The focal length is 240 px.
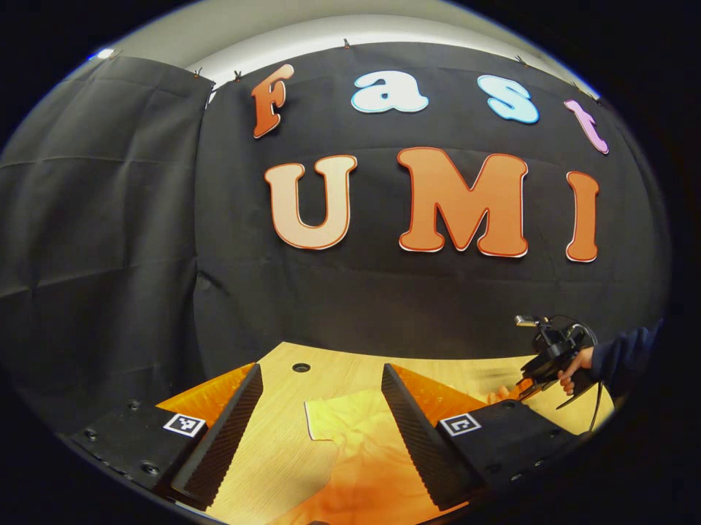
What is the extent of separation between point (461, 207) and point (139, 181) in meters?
1.002

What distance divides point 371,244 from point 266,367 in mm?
516

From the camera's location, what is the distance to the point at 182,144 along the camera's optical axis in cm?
63.3

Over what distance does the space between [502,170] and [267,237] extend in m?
0.784

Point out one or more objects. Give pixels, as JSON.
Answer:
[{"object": "dark sleeve", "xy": [623, 351]}]

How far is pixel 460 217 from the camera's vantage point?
56.0cm

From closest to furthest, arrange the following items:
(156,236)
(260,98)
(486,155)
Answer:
1. (486,155)
2. (156,236)
3. (260,98)

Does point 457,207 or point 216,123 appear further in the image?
point 216,123

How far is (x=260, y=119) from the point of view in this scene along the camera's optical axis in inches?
27.07

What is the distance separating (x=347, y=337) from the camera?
747mm

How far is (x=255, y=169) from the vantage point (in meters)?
0.729

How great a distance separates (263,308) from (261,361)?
23.7 cm

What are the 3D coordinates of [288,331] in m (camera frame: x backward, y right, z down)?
(-0.817, -0.226, 0.295)

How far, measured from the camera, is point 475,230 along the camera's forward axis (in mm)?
553

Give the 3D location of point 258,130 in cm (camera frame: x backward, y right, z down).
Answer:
(-69.6, -32.3, -56.8)

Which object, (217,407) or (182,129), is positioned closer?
(217,407)

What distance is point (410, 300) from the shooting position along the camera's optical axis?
659 mm

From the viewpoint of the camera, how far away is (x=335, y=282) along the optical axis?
0.722 meters
